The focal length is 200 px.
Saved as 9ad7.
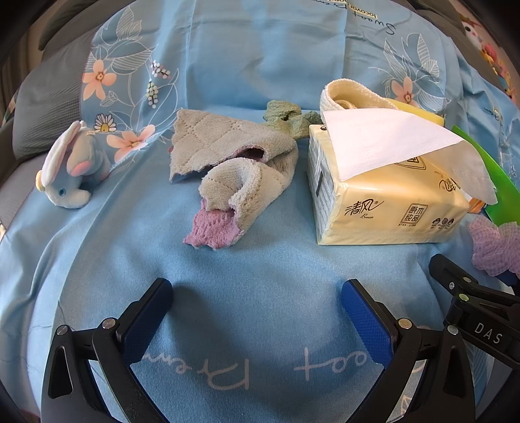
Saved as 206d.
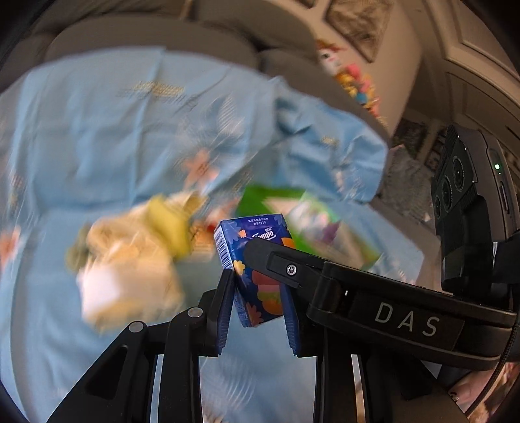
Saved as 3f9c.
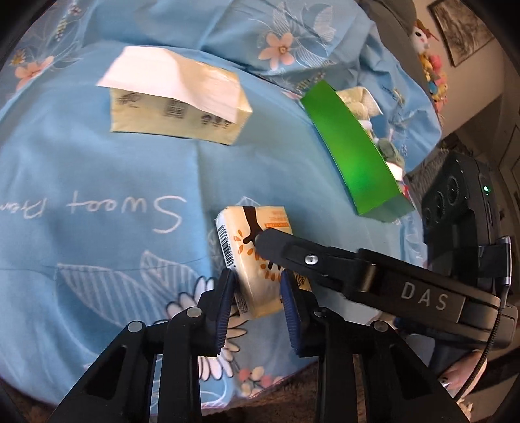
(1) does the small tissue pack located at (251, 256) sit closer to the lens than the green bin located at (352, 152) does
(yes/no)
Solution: Yes
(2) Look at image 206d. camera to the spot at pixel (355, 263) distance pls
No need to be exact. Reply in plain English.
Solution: The spot at pixel (355, 263) lies at roughly 308 mm from the camera.
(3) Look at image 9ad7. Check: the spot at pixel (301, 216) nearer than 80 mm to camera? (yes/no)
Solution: No
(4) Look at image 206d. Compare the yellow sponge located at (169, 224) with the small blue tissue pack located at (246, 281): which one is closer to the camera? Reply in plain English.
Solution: The yellow sponge located at (169, 224) and the small blue tissue pack located at (246, 281) differ in depth, and the closer of them is the small blue tissue pack.
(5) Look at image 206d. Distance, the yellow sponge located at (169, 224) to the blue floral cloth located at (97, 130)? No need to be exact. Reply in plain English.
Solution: From the yellow sponge located at (169, 224) to the blue floral cloth located at (97, 130) it is 249 mm.
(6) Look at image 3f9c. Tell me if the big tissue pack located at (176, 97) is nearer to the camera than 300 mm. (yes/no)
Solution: Yes
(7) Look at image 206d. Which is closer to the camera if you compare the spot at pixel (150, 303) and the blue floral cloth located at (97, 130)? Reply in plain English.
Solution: Of the spot at pixel (150, 303) and the blue floral cloth located at (97, 130), nearest the camera position is the spot at pixel (150, 303).
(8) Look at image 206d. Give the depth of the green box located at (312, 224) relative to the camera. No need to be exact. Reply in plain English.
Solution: The estimated depth of the green box located at (312, 224) from the camera is 396 mm.
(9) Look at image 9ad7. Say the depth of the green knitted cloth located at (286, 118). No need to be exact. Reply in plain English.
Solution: Relative to the camera, the green knitted cloth located at (286, 118) sits at a depth of 191 mm.
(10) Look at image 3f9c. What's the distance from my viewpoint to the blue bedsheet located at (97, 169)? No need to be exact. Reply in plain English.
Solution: The camera is separated from the blue bedsheet located at (97, 169) by 112 mm.
